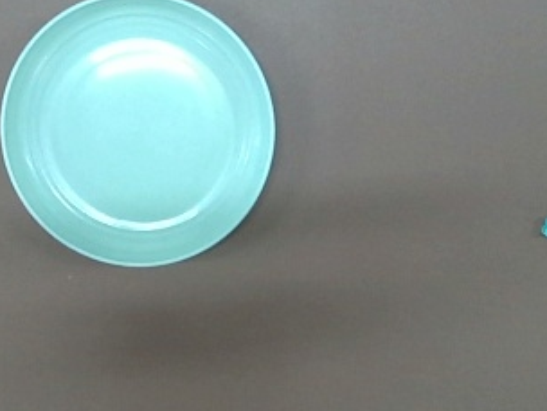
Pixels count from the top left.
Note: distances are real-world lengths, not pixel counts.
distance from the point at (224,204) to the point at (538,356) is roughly 27.3 centimeters
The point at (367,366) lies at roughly 56.0 centimeters from the camera.
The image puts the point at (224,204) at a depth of 51.6 centimeters.
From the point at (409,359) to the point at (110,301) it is 23.7 centimeters.
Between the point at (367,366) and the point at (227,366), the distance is 11.0 centimeters.
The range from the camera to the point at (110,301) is 53.7 centimeters.
